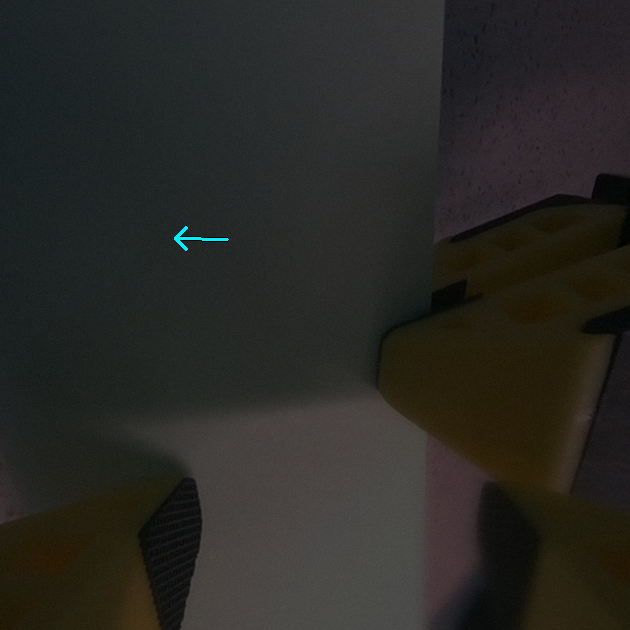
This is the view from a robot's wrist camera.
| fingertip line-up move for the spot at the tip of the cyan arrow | left 1.0 in; up 1.8 in |
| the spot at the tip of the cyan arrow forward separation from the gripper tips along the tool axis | 0.4 in |
